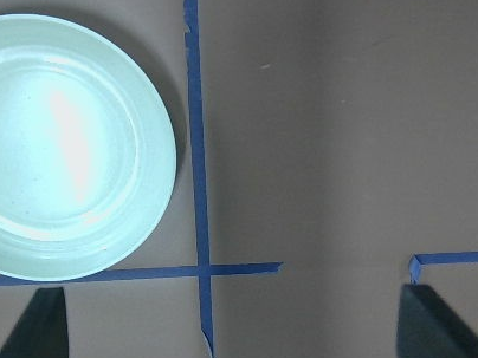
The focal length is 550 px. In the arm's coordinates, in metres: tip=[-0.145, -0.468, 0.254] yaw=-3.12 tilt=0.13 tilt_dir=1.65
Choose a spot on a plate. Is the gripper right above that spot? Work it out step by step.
Plate: at (33, 137)
Going straight down, the gripper lands at: (212, 104)
Gap right in the image ≈ -0.129 m
Gap up in the image ≈ -0.021 m
Image right, in the arm's axes = (cos(yaw), sin(yaw)) = (cos(-3.12), sin(-3.12)) = (-1.000, -0.022)
Image up, in the arm's axes = (-sin(yaw), cos(yaw)) = (0.022, -1.000)
Move = gap right × image right + gap up × image up = -0.129 × (-1.000, -0.022) + (-0.021) × (0.022, -1.000) = (0.129, 0.024) m
New position = tip + move = (-0.145, -0.468) + (0.129, 0.024) = (-0.016, -0.444) m
Length of the move = √(0.129² + 0.024²) = 0.131 m
Lined up (within 0.02 m)? 0.131 ≥ 0.02, so no
